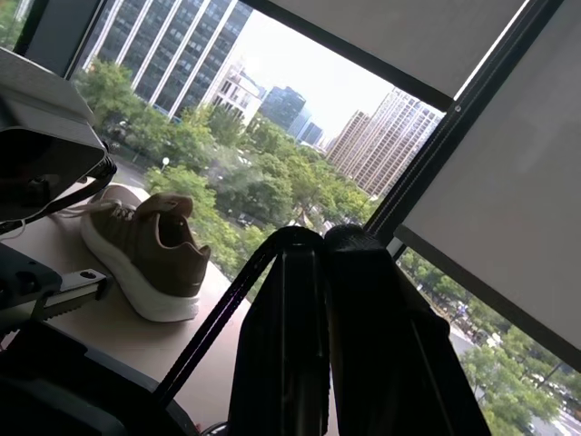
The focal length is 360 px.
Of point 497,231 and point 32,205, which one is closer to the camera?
point 32,205

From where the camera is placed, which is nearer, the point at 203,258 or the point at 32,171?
the point at 32,171

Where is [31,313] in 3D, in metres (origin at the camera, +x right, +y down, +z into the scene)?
(-0.093, 0.034, 0.127)

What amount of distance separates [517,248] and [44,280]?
61.9cm

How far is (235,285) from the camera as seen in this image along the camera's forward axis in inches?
4.00

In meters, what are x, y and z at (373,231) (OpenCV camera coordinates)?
(0.160, 0.021, 0.677)

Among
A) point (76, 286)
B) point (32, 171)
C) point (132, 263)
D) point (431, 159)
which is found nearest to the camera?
point (32, 171)

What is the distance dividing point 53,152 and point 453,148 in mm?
616

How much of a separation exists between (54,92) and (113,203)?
39.7cm

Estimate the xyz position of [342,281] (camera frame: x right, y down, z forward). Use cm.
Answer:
(1.1, 1.2, 7.0)

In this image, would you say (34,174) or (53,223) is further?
(53,223)

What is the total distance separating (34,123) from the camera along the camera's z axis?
99mm

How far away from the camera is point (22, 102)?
0.328ft

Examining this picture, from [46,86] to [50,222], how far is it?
0.462 m

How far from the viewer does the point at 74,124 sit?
11.4 centimetres

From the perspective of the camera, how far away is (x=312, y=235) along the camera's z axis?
3.60 inches

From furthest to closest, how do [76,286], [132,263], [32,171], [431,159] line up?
1. [431,159]
2. [132,263]
3. [76,286]
4. [32,171]

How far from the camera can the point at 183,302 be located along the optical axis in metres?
0.415

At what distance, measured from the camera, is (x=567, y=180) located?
20.75 inches

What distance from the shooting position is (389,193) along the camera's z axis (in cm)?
67.5

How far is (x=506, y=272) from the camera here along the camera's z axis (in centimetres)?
56.3

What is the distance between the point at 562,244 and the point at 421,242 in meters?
0.203

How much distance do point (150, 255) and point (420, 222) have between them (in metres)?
0.452
